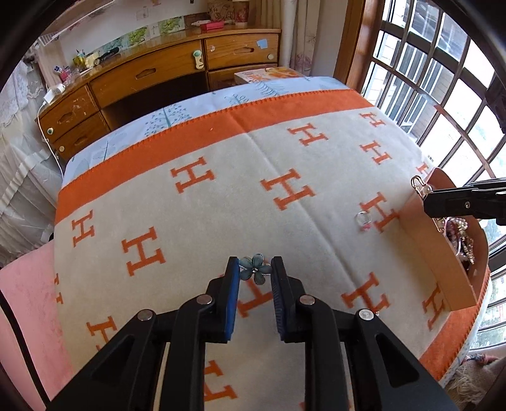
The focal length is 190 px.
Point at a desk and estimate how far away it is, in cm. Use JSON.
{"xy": [145, 73], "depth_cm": 54.0}
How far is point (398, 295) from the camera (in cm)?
15.3
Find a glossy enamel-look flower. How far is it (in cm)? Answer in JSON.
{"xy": [255, 268], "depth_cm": 12.8}
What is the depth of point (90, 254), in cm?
17.4
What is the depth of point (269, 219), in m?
0.197
